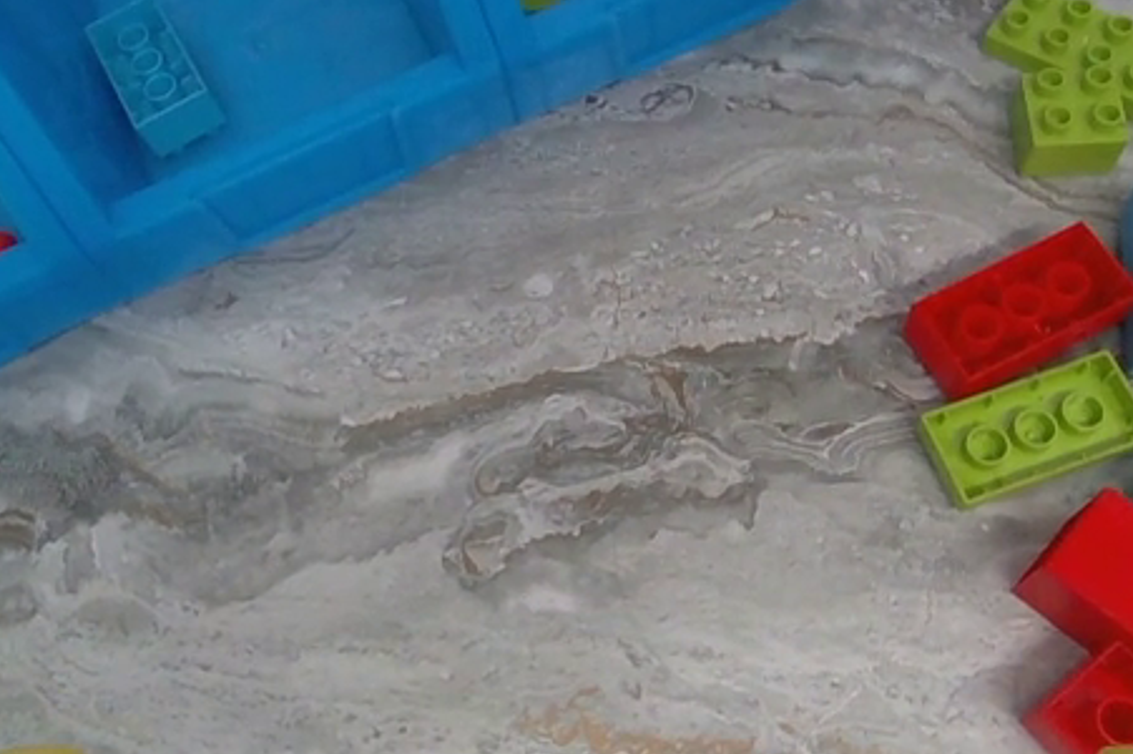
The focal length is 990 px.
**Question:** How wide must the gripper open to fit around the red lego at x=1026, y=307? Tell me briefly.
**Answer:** Best guess: 36 mm.

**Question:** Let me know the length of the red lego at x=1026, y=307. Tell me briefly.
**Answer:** Best guess, 70 mm.

